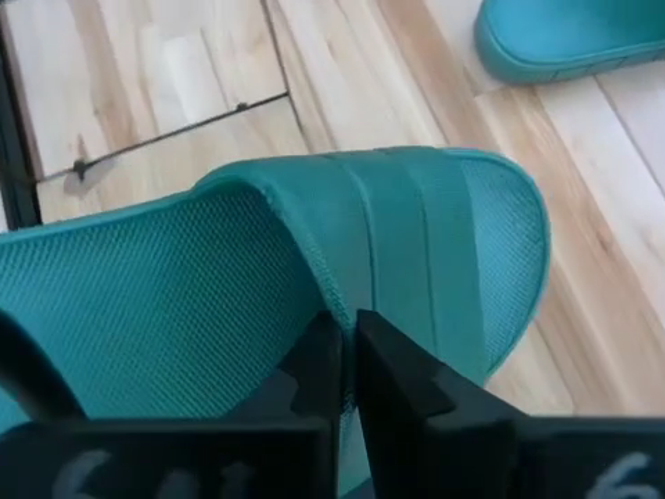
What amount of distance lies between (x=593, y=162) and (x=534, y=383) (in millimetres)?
166

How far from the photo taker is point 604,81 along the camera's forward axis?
34.9 centimetres

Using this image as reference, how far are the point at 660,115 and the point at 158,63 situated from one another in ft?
1.30

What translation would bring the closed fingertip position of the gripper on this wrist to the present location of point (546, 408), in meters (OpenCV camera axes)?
(0.137, 0.085, 0.192)

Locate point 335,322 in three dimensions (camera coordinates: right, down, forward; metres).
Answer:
(0.001, 0.016, 0.098)

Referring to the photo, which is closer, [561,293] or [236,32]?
[561,293]

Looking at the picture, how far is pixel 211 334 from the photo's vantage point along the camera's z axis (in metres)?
0.13

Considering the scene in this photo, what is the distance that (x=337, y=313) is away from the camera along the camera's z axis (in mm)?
100

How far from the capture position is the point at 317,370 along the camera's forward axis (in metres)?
0.07

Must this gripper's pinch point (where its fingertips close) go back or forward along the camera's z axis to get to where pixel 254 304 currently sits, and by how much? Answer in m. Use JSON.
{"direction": "forward", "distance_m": 0.026}

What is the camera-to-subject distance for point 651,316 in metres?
0.31

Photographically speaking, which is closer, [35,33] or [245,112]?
[245,112]

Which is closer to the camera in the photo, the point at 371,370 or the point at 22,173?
the point at 371,370

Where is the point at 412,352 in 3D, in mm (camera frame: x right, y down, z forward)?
(14, 19, 81)

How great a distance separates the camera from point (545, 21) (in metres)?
0.33

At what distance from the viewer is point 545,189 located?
334 mm

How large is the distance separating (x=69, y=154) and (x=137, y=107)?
0.07m

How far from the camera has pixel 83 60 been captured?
15.01 inches

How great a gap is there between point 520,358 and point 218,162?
24.5cm

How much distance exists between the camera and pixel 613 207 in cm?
32.9

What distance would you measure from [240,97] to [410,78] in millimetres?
138

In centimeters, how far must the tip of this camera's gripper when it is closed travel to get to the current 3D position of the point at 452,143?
27.0

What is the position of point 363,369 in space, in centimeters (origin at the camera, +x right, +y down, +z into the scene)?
(0.6, 2.4, 8.9)

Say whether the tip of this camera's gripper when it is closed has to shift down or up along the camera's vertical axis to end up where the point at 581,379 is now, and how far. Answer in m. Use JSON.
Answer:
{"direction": "down", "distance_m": 0.066}

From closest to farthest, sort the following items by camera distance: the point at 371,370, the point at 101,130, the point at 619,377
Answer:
1. the point at 371,370
2. the point at 619,377
3. the point at 101,130

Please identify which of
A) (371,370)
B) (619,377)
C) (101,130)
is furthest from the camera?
(101,130)

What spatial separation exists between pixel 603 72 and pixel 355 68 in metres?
0.19
